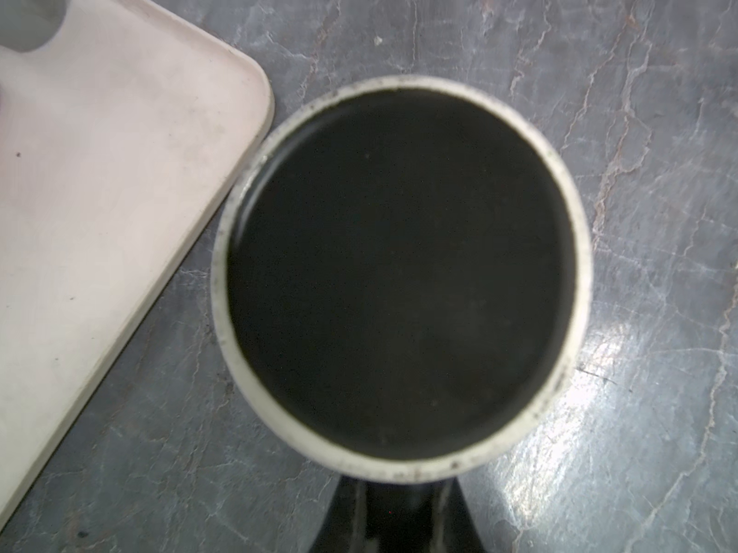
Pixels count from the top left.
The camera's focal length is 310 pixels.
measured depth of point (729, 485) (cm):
12
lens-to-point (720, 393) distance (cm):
13
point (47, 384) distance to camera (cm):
20
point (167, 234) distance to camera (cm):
20
